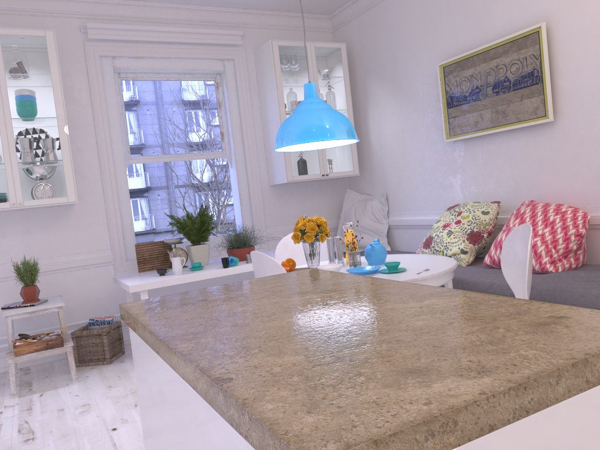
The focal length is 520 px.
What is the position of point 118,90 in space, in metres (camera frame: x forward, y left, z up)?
(4.62, 1.61, 1.20)

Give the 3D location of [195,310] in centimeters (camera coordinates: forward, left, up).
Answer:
(131, 26, -22)

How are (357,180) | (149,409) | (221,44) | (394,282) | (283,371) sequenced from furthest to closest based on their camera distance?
(357,180)
(221,44)
(394,282)
(149,409)
(283,371)

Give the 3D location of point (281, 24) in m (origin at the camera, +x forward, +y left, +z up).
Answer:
(5.22, 0.19, 2.01)

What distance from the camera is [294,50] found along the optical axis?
4853mm

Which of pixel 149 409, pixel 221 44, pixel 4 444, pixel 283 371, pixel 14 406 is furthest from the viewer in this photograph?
pixel 221 44

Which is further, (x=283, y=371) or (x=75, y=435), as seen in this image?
(x=75, y=435)

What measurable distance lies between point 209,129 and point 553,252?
10.7ft

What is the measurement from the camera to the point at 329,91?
5027mm

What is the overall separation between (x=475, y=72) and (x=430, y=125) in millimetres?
665

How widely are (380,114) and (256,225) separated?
5.26ft

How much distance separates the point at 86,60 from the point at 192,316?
383cm

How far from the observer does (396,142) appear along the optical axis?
4.82 m

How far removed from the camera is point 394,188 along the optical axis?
4934 mm

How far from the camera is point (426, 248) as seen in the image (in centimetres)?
391

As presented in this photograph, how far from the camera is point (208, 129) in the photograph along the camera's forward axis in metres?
5.02

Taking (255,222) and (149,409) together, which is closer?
(149,409)

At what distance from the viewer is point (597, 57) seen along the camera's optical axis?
310 centimetres

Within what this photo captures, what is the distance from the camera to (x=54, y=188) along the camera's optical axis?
390cm

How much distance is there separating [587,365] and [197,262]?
374 cm

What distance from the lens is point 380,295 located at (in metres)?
1.25

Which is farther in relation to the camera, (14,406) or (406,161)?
(406,161)

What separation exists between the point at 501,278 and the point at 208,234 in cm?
224
